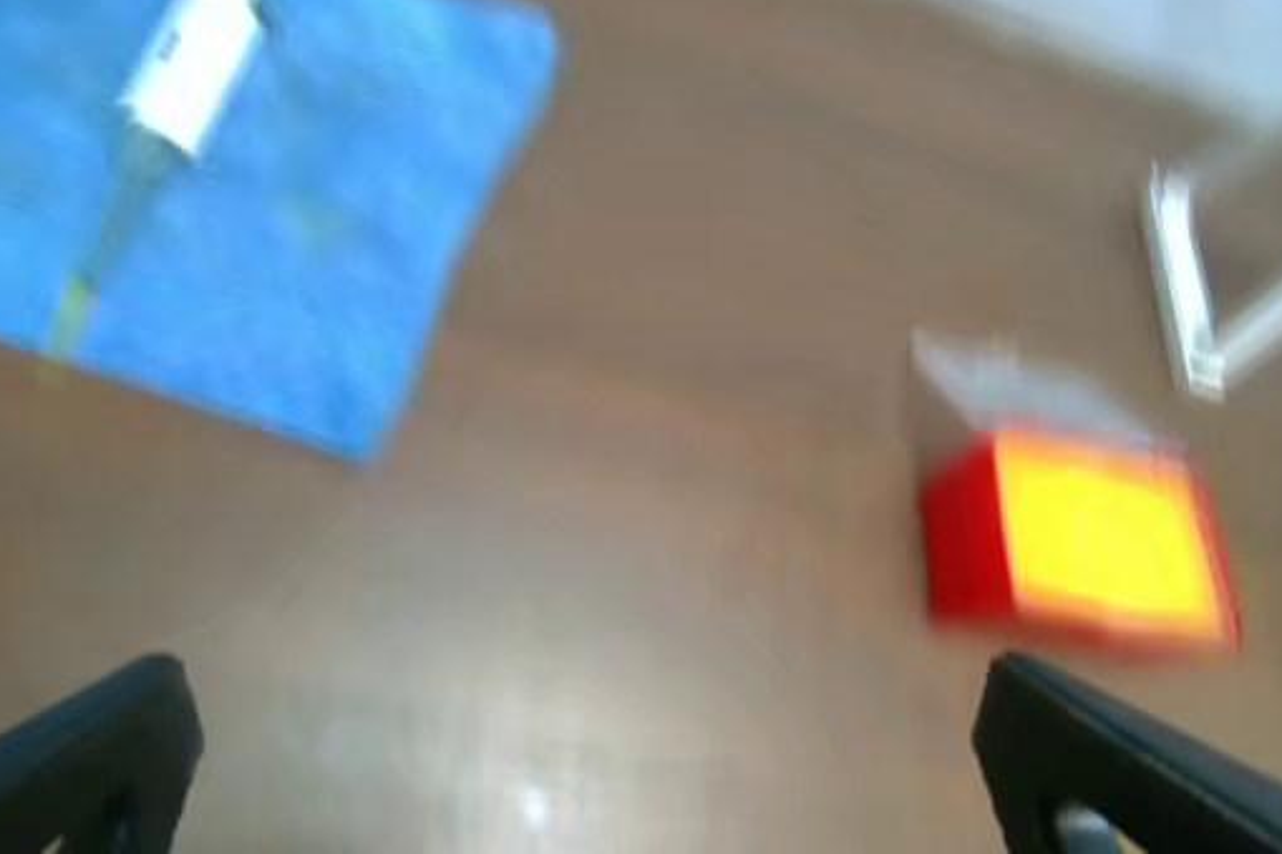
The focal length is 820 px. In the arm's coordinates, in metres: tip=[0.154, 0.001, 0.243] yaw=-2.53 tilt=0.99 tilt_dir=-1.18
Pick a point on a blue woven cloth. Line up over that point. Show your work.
Blue woven cloth: at (311, 225)
Where the gripper would land: (397, 786)
Gap right in the picture ≈ -0.077 m
Gap up in the picture ≈ 0.251 m
Picture right, in the arm's axes = (cos(yaw), sin(yaw)) = (cos(-2.53), sin(-2.53)) = (-0.819, -0.574)
Picture up, in the arm's axes = (-sin(yaw), cos(yaw)) = (0.574, -0.819)
Move = gap right × picture right + gap up × picture up = -0.077 × (-0.819, -0.574) + 0.251 × (0.574, -0.819) = (0.207, -0.161) m
Target = tip + move = (0.154, 0.001) + (0.207, -0.161) = (0.361, -0.160) m
Distance to move = √(0.207² + (-0.161)²) = 0.262 m
Lined up before moving (within 0.02 m)? 0.262 ≥ 0.02, so no
